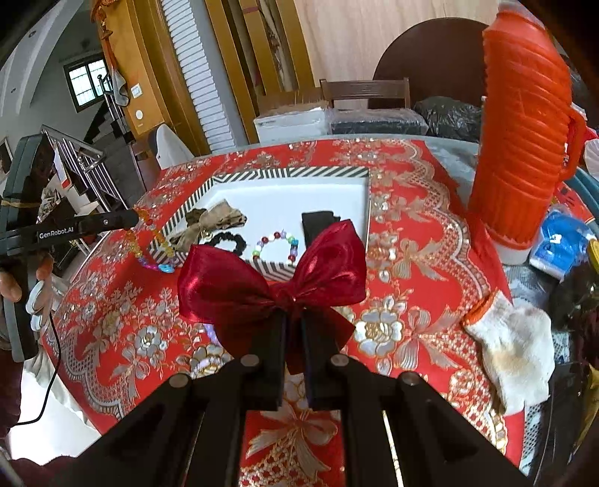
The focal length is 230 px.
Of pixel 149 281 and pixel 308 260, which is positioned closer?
pixel 308 260

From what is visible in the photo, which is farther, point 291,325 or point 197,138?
point 197,138

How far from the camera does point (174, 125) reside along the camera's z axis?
3.469 ft

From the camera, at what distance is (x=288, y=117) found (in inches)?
26.46

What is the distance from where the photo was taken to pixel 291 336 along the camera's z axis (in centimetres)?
11.0

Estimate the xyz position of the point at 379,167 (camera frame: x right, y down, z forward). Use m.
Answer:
(0.184, -0.182, 0.420)

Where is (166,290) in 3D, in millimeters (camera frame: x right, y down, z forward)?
(-179, 51, 299)

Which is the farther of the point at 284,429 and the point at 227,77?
the point at 227,77

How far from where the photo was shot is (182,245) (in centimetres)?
33.0

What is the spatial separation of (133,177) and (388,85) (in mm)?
3108

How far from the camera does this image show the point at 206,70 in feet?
2.831

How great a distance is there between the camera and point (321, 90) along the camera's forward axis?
2.590ft

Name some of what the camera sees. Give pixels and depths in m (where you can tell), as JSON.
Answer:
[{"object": "dark red ribbon bow", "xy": [232, 281], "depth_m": 0.112}, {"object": "white glove", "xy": [513, 348]}]

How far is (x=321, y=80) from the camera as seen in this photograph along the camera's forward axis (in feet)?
2.468

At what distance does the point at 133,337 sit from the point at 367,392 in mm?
315

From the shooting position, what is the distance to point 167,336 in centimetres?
24.3

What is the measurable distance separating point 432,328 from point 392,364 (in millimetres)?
56

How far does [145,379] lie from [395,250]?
1.127 ft
